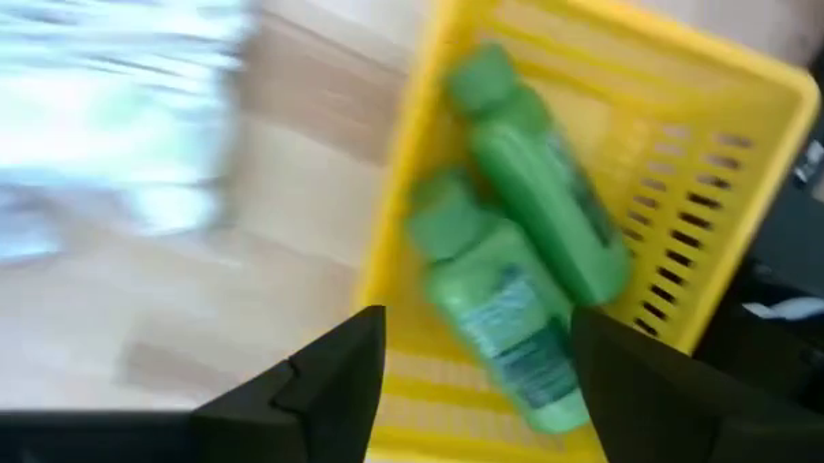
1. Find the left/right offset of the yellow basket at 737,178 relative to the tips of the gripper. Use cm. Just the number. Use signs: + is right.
+8.9
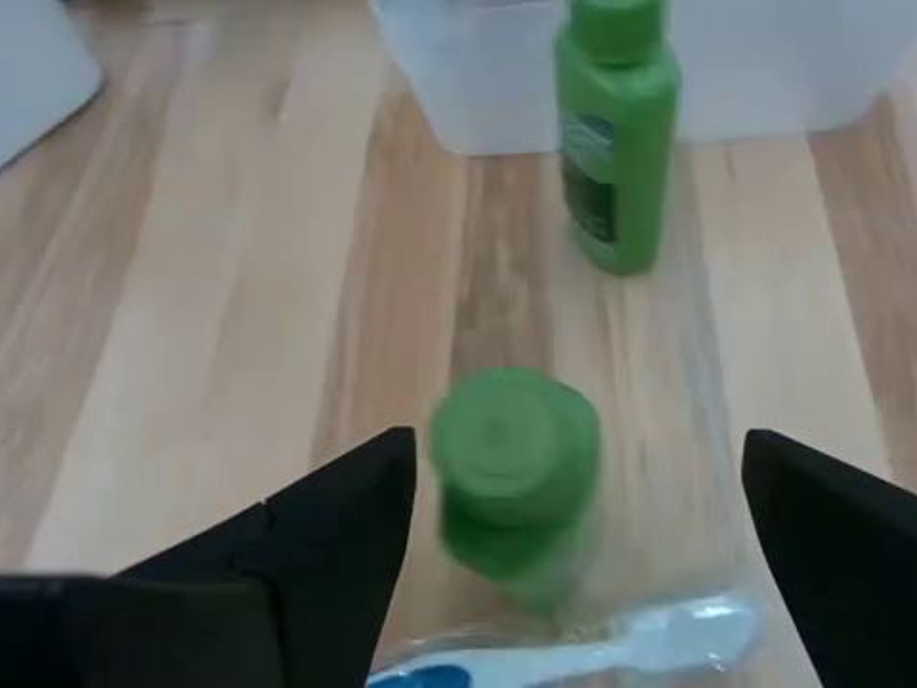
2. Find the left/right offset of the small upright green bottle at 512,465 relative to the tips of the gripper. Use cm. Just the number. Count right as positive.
-1.2
